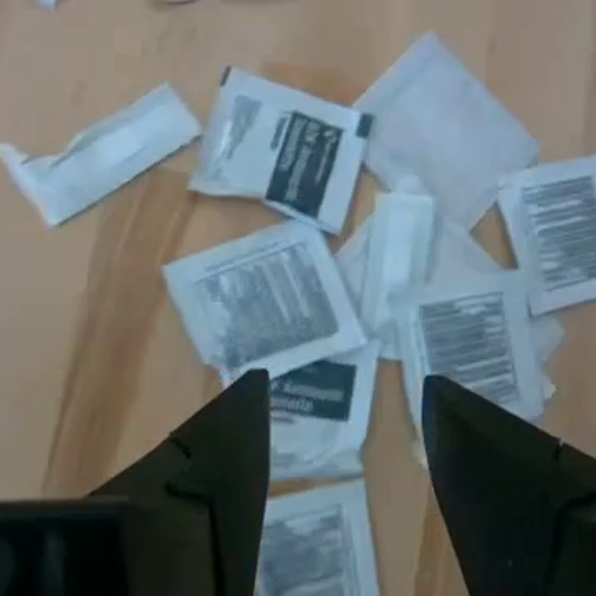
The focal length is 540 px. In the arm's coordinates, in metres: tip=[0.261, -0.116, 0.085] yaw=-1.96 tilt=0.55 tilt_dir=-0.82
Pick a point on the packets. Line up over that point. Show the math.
Packets: at (292, 143)
Going straight down, the gripper lands at: (277, 389)
Error right in the picture ~ 0.003 m
Error up in the picture ~ 0.087 m
Picture right, in the arm's axes = (cos(yaw), sin(yaw)) = (cos(-1.96), sin(-1.96)) = (-0.379, -0.925)
Picture up, in the arm's axes = (-sin(yaw), cos(yaw)) = (0.925, -0.379)
Move = error right * picture right + error up * picture up = 0.003 * (-0.379, -0.925) + 0.087 * (0.925, -0.379) = (0.079, -0.036) m
Target = tip + move = (0.261, -0.116) + (0.079, -0.036) = (0.340, -0.152) m
Distance to move = sqrt(0.079**2 + (-0.036)**2) = 0.087 m
Already lined up (within 0.02 m)? 0.087 >= 0.02, so no
